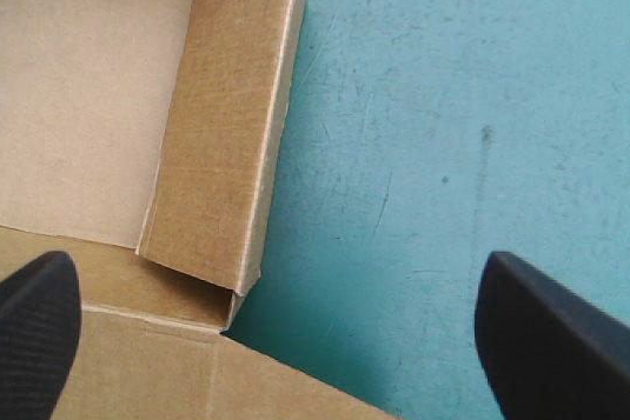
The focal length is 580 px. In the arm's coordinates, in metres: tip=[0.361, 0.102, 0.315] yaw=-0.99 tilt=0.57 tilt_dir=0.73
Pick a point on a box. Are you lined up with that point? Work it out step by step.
Box: at (60, 97)
Spot straight below the gripper: (305, 272)
Gap right in the image ≈ -0.158 m
Gap up in the image ≈ 0.107 m
Image right, in the arm's axes = (cos(yaw), sin(yaw)) = (cos(-0.99), sin(-0.99)) = (0.549, -0.836)
Image up, in the arm's axes = (-sin(yaw), cos(yaw)) = (0.836, 0.549)
Move = gap right × image right + gap up × image up = -0.158 × (0.549, -0.836) + 0.107 × (0.836, 0.549) = (0.003, 0.191) m
Target = tip + move = (0.361, 0.102) + (0.003, 0.191) = (0.364, 0.293) m
Distance to move = √(0.003² + 0.191²) = 0.191 m
Lined up (within 0.02 m)? 0.191 ≥ 0.02, so no
